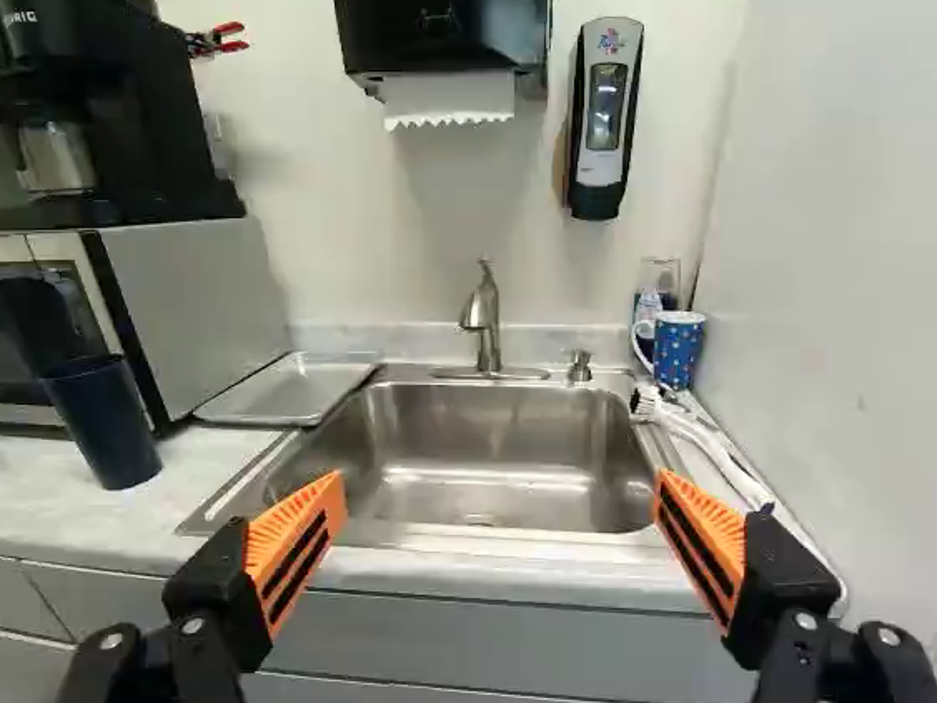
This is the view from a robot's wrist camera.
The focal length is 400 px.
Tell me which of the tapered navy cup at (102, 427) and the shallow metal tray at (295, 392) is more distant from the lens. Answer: the shallow metal tray
